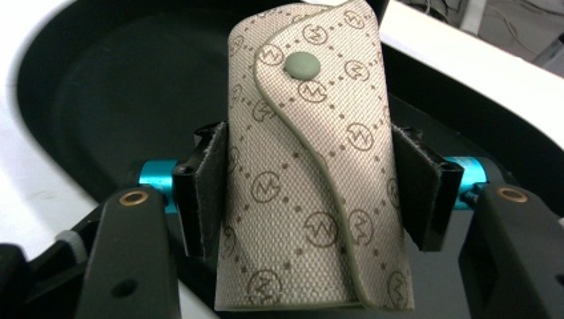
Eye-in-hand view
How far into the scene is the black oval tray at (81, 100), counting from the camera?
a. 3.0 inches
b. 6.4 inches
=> b
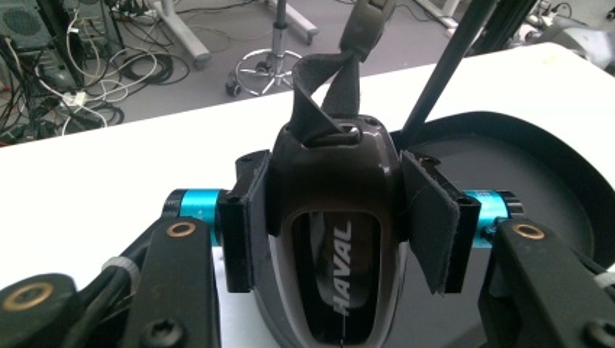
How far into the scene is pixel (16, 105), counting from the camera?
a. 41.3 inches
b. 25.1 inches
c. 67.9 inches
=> a
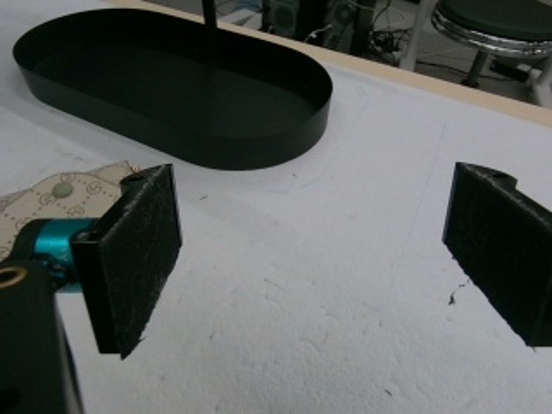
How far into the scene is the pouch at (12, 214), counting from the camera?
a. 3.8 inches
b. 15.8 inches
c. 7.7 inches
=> c
